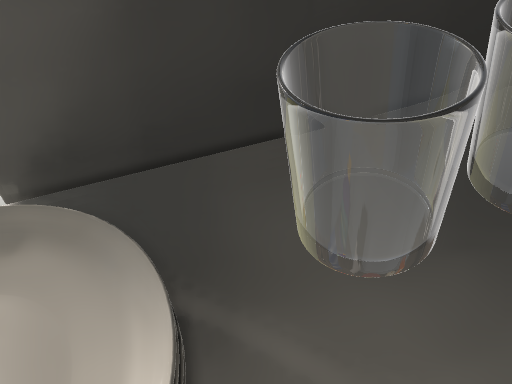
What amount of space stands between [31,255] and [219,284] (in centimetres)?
8.7

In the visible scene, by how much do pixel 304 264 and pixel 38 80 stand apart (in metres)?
0.174

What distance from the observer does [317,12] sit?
0.928 feet

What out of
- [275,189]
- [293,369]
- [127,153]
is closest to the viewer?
[293,369]

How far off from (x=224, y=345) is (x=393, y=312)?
0.247 ft

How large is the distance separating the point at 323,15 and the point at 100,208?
6.78 inches

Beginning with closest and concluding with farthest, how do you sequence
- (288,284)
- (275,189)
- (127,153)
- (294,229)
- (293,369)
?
(293,369), (288,284), (294,229), (275,189), (127,153)

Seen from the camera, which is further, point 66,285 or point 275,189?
point 275,189

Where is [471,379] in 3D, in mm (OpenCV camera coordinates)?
(84, 73, 189)

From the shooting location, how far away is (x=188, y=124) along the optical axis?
1.012 ft

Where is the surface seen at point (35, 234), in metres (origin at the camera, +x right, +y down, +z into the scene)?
(-0.102, 0.020, 0.225)

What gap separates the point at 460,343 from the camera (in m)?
0.200

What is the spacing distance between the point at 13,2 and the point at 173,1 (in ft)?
0.255

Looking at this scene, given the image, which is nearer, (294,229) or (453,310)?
(453,310)

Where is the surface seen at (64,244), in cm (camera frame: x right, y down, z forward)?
(-8.7, 2.4, 22.0)

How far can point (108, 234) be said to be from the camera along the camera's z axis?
21.4 centimetres

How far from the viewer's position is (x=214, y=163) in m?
0.303

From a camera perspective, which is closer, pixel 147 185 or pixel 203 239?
pixel 203 239

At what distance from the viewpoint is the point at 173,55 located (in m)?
0.277

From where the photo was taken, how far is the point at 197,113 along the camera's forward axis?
1.001ft

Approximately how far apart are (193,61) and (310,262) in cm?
13.4

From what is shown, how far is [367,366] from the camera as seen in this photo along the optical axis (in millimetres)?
197

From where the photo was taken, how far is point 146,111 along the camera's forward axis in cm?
29.5
